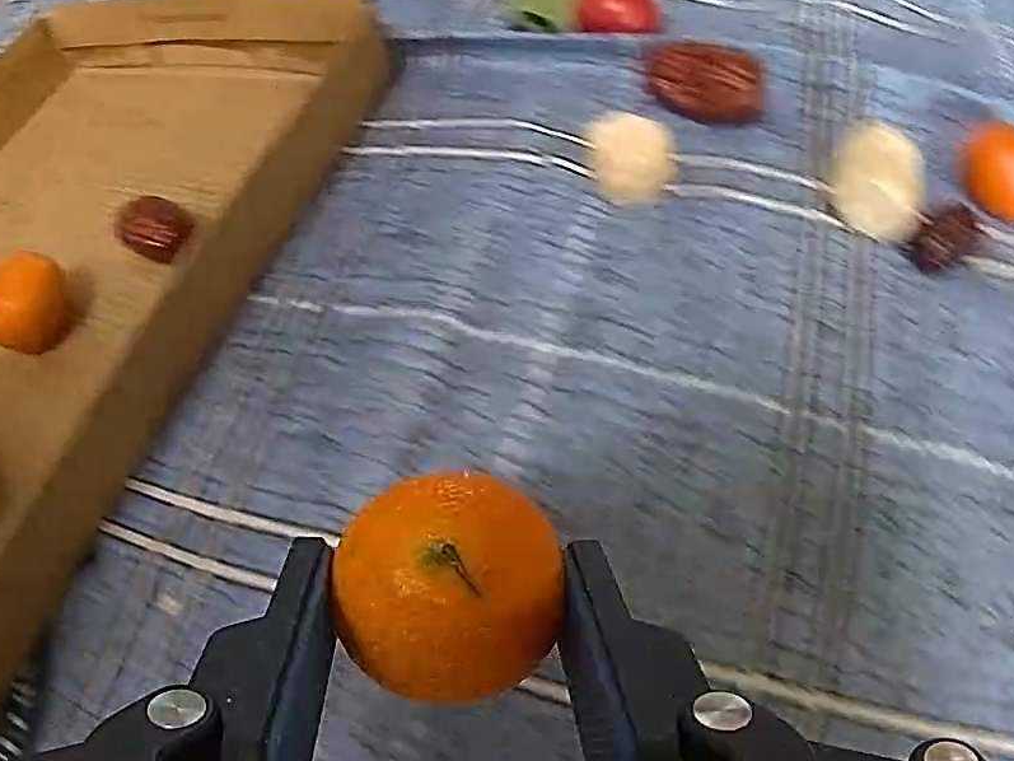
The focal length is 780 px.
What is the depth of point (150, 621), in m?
0.18
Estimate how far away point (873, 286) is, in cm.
20.2
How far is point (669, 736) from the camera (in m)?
0.07
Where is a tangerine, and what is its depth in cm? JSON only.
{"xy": [447, 583], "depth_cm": 10.1}
